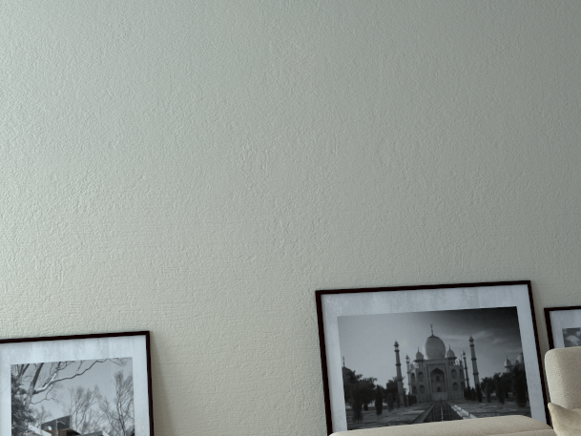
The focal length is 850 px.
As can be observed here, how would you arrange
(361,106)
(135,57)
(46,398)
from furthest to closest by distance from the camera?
(361,106), (135,57), (46,398)

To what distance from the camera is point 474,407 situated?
166 inches

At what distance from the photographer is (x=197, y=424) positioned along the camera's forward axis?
13.1 ft

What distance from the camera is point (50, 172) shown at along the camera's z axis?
154 inches

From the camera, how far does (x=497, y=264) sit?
174 inches

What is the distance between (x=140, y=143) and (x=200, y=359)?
41.8 inches

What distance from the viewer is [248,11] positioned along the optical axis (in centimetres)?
419

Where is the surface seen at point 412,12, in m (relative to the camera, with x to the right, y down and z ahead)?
(0.64, -1.07, 4.40)

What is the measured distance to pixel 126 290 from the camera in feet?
13.0

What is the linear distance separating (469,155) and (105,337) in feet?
6.77

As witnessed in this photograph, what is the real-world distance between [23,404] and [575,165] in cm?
307

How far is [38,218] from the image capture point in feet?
12.8

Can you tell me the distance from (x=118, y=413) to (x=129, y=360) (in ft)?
0.80

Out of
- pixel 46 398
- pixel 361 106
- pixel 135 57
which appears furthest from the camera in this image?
pixel 361 106

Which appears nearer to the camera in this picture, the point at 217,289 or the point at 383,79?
the point at 217,289

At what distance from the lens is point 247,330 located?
13.4ft

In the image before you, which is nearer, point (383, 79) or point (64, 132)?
point (64, 132)

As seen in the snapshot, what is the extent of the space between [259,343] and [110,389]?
28.7 inches

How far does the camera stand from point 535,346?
4.37 m

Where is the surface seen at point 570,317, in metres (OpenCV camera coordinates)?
(1.50, 0.53, 4.49)

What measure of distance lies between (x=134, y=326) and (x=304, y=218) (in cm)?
98

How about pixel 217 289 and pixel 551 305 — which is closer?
pixel 217 289

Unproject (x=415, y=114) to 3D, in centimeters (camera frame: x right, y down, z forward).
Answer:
(65, -54, 437)
